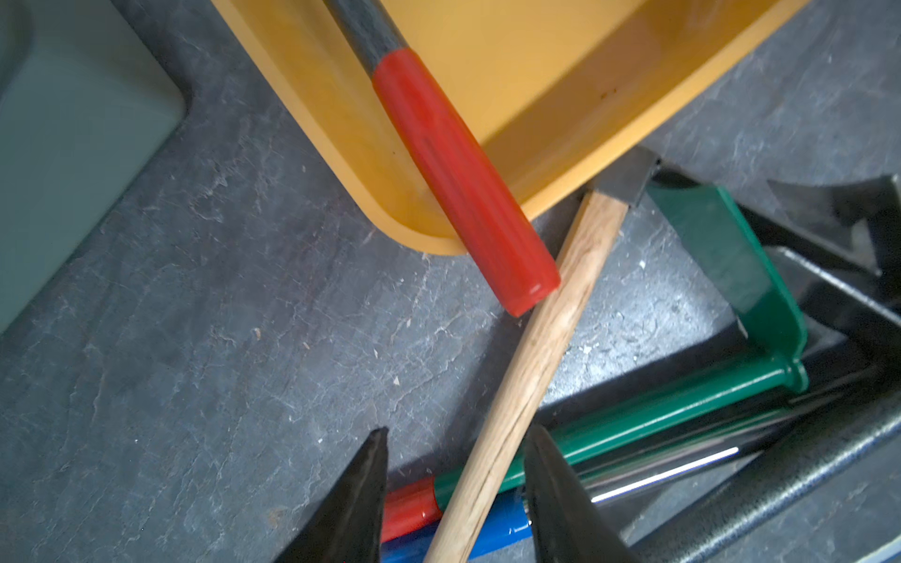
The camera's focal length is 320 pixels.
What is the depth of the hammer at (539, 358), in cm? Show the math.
Real size ≈ 2.6 cm
Edges: (517, 347), (557, 367)
Size in the image = √((557 − 517)² + (367 − 347)²) = 45 px
Distance = focal length × real size / size in the image = 320 × 2.6 / 45 = 18.5 cm
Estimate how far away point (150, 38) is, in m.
0.23
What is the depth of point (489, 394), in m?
0.23
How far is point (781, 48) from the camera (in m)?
0.19
